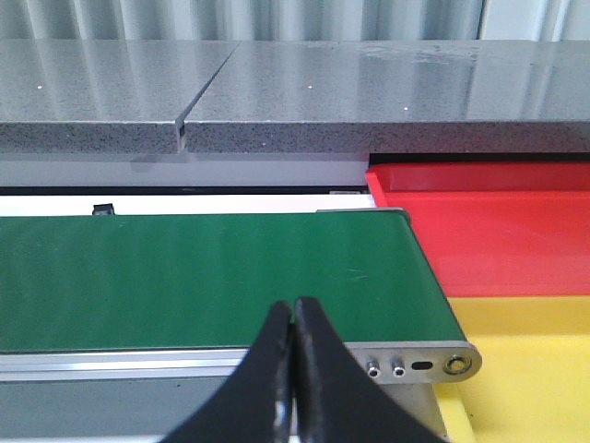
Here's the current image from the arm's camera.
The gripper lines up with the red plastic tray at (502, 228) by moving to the right.
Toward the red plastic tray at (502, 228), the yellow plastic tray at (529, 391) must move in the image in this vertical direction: up.
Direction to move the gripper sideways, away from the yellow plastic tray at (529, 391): left.
